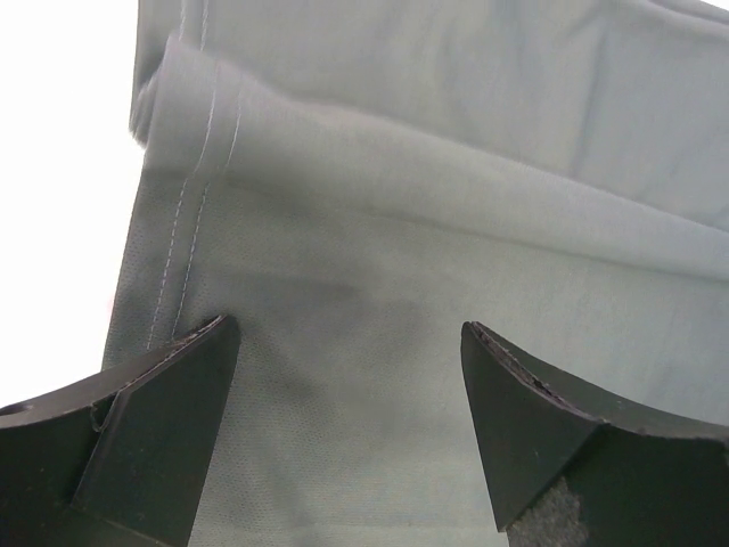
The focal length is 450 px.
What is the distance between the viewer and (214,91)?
0.134 metres

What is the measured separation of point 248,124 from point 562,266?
0.149 metres

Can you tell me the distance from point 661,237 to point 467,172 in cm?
11.8

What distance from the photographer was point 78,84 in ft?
0.412

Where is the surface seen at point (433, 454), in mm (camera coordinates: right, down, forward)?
(31, 77, 195)

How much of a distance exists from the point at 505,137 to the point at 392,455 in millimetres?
139

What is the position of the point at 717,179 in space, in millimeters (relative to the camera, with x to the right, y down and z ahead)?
(186, -52, 232)

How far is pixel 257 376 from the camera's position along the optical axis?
0.524ft

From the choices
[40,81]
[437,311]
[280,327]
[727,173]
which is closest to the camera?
[40,81]

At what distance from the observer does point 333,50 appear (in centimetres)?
15.0

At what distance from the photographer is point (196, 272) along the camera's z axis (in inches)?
5.69

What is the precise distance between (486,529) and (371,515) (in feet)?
0.218

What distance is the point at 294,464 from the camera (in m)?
0.170

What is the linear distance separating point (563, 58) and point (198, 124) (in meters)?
0.149

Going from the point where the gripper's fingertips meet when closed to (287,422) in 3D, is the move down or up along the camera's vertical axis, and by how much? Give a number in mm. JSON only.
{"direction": "down", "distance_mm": 36}

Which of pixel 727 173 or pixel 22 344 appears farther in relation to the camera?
pixel 727 173

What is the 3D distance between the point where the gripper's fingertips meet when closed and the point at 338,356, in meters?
0.025

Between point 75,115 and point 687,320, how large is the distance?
29.4 cm

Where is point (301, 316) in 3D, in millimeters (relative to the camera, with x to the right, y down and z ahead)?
(-22, 14, 162)

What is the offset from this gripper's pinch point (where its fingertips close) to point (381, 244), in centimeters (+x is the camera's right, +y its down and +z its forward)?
(1.2, -3.0, 2.0)

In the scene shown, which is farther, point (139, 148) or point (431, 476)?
point (431, 476)

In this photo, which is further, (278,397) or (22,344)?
(278,397)

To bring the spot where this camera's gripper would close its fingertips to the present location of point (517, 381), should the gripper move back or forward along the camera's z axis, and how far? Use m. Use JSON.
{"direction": "back", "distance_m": 0.055}

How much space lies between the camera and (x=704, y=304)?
0.246 meters

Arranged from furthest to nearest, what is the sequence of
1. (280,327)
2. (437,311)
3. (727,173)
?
(727,173) → (437,311) → (280,327)

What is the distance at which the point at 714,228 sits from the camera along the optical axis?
0.234 meters

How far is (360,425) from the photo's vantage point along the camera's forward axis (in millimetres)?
179
